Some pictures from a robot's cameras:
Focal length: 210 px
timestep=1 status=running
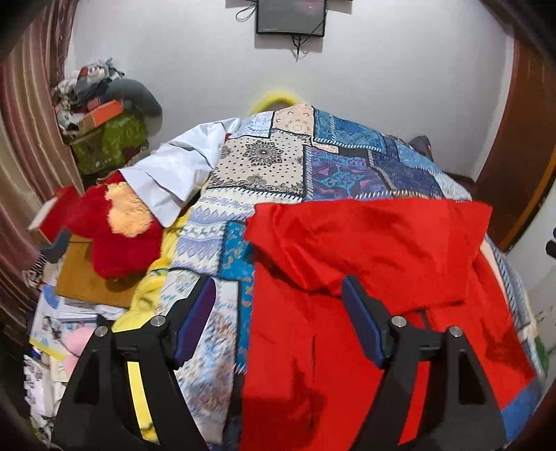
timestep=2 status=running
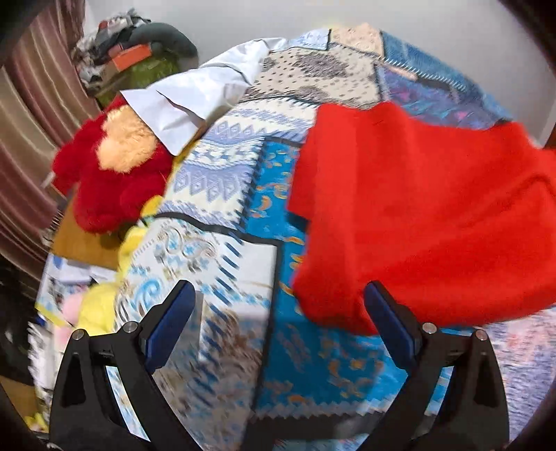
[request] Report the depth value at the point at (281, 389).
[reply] ~0.122 m.
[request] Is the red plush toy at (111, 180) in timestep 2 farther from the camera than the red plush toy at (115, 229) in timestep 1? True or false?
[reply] False.
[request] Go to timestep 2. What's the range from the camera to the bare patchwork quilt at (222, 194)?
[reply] ~0.183 m.
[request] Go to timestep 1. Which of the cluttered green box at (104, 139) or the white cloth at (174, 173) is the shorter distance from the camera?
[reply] The white cloth.
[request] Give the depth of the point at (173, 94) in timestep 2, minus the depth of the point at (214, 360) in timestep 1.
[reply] 0.081 m.
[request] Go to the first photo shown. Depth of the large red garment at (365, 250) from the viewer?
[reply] ~0.339 m.
